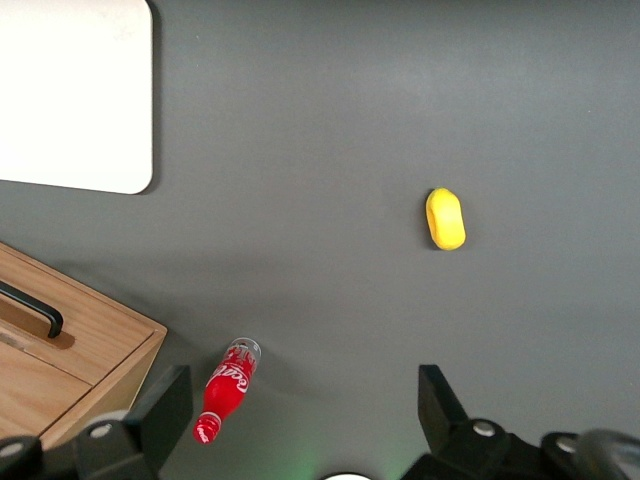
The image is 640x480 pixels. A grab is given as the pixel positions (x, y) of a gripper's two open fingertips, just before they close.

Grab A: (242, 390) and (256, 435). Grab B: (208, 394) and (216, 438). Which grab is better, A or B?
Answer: B

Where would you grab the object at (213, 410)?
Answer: [[193, 414], [232, 419]]

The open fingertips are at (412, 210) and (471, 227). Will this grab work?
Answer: Yes

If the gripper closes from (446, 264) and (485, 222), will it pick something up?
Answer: No

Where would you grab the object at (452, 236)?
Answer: [[420, 221], [464, 213]]

